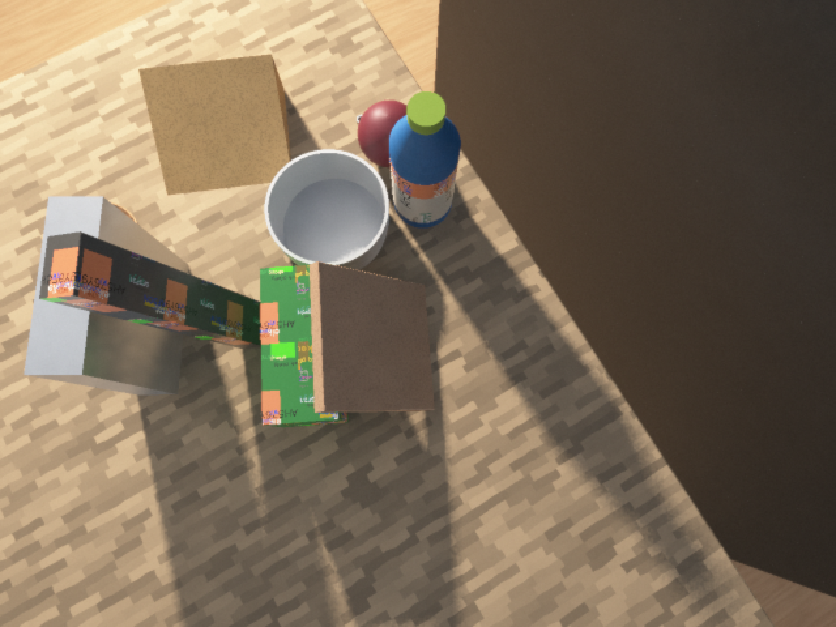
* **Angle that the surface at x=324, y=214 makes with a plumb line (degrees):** 90
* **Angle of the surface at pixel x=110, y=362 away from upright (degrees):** 0
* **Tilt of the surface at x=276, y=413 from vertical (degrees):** 90
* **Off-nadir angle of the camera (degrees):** 13
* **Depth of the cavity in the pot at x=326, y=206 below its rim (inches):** 2
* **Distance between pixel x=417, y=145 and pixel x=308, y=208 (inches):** 7
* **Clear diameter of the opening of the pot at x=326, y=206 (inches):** 4
